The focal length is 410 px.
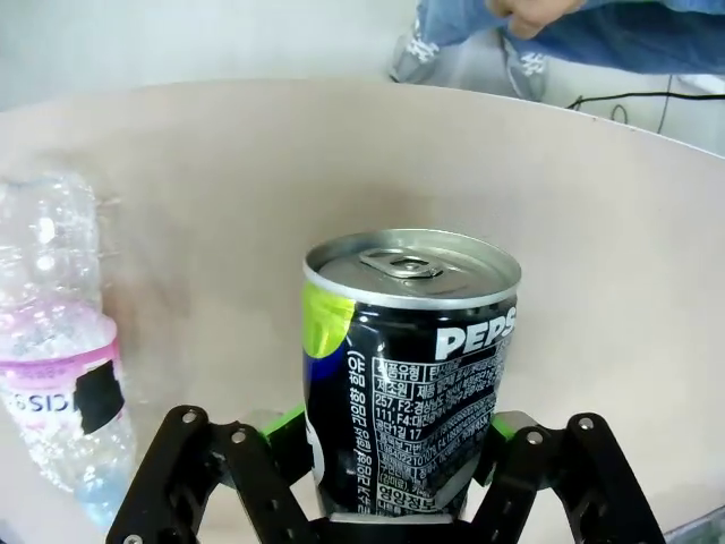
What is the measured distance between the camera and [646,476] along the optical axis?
20.0 cm

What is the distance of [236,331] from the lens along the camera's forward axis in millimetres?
153

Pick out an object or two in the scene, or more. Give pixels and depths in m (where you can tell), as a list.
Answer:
- dark can [415, 362]: 0.081 m
- clear plastic bottle [62, 362]

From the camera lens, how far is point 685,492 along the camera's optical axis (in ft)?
0.707

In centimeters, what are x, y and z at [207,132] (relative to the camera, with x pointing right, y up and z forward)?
(-5.3, 5.0, 12.7)

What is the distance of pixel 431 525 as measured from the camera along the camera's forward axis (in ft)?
0.262

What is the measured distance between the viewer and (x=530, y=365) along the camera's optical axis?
0.531 feet

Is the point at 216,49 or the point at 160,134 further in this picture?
the point at 216,49

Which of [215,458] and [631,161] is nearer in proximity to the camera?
[215,458]

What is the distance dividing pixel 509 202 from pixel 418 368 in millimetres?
83

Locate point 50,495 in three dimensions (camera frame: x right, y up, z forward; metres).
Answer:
(-0.222, -0.155, 0.200)

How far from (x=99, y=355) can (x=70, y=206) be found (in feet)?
0.173

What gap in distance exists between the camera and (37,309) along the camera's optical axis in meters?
0.106

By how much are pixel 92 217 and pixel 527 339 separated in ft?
0.565

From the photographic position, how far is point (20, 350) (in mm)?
104

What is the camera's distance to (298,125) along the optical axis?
0.127m

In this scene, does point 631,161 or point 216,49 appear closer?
point 631,161

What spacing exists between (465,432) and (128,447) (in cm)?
14.7
